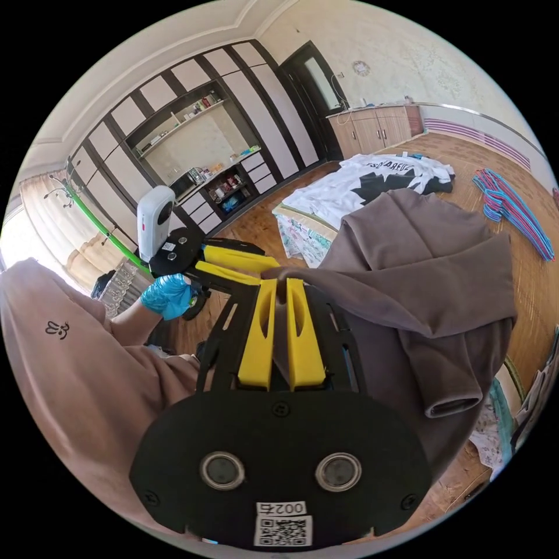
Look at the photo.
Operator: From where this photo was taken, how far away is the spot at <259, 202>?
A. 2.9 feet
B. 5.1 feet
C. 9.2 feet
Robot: C
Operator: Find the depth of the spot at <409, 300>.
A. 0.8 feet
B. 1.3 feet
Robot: A
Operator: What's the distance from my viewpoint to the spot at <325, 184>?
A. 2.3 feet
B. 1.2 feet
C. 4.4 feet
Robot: A
